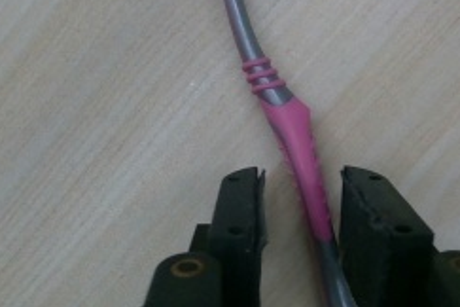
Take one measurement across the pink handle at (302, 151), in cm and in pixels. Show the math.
True size ≈ 3.4 cm
Edges: (284, 104), (330, 220)
Size in the image = sqrt((330 - 284)^2 + (220 - 104)^2) = 125 px
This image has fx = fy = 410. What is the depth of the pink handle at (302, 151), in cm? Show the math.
Depth = focal length * true size / size in the image = 410 * 3.4 / 125 = 11.2 cm
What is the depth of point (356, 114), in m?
0.117
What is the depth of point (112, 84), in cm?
12.2
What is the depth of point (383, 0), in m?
0.117
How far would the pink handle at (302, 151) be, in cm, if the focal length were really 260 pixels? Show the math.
Depth = focal length * true size / size in the image = 260 * 3.4 / 125 = 7.1 cm
